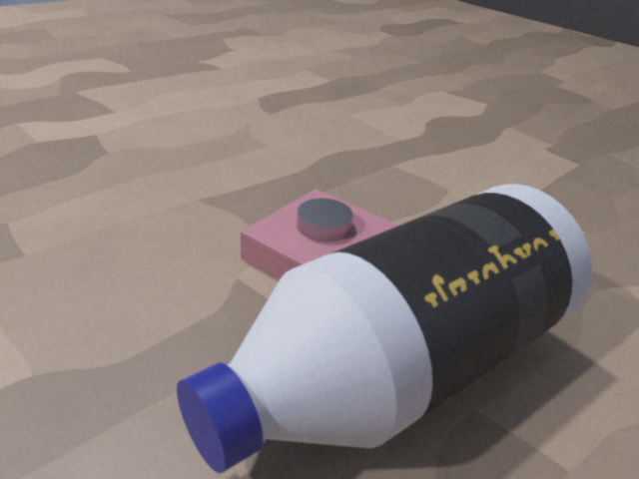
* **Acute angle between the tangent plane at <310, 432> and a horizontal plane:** 81 deg
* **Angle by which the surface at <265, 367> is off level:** 34 deg
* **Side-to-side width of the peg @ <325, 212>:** 29 mm
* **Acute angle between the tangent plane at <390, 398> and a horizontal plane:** 75 deg
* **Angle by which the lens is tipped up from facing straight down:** 56 deg
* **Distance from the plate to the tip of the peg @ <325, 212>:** 9 mm
